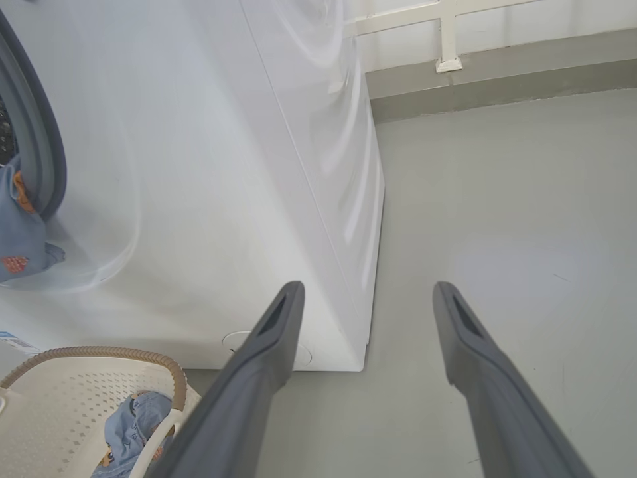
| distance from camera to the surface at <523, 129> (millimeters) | 673 |
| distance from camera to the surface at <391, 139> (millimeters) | 812 |
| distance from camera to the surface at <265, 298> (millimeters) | 318 |
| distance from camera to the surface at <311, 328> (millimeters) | 346 |
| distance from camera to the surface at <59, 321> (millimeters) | 439 |
